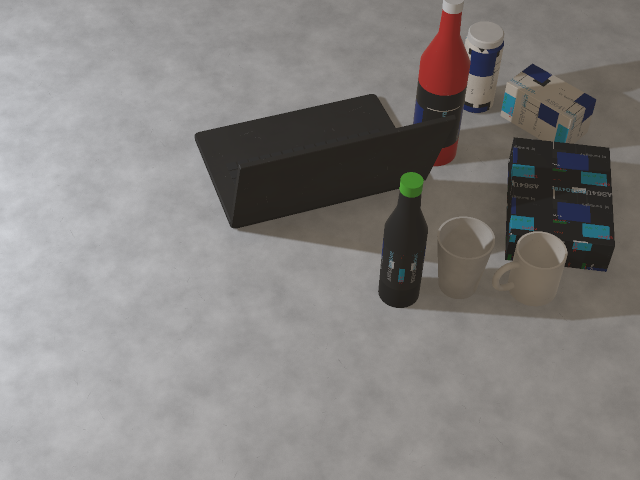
d(the box located at (562, 199), the cup located at (466, 244)) (feet): 0.6
the point at (433, 76) z distance from camera (feet): 5.4
the box located at (562, 199) distance from viewpoint (feet): 5.4
the bottle located at (404, 246) vs the point at (174, 82) closest: bottle located at (404, 246)
the bottle located at (404, 246) / the point at (315, 82) distance (feet): 1.7
the point at (471, 58) distance from viewpoint (feet): 5.8
